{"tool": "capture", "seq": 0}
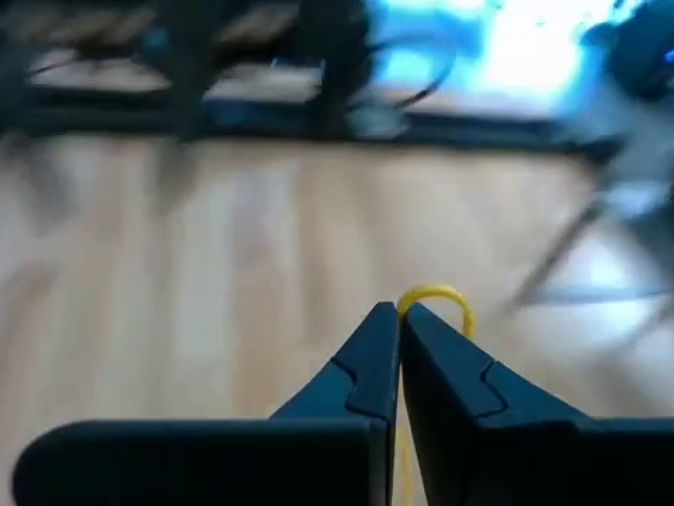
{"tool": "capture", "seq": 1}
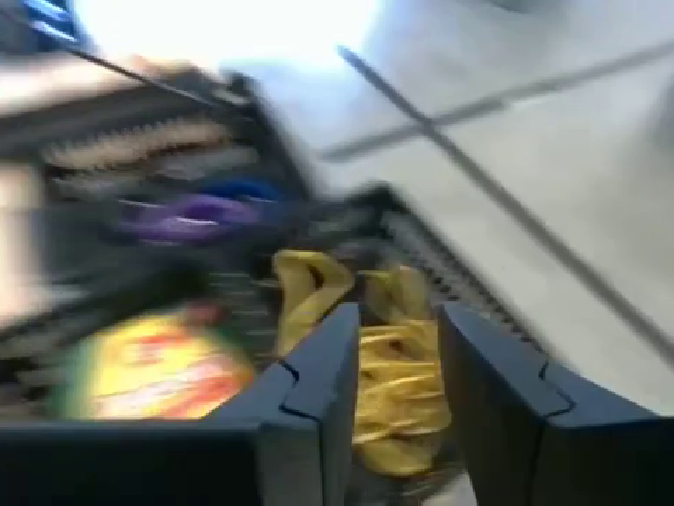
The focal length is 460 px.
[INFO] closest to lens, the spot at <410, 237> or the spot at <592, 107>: The spot at <410, 237>.
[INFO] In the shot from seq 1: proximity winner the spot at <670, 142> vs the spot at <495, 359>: The spot at <495, 359>.
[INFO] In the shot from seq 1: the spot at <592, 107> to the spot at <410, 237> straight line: 2274 millimeters.
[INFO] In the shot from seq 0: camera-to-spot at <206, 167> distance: 487 millimeters.
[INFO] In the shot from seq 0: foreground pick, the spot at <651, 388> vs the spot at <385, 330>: The spot at <385, 330>.
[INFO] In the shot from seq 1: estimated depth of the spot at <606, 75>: 2292 millimeters.
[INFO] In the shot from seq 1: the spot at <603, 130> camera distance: 1980 millimeters.
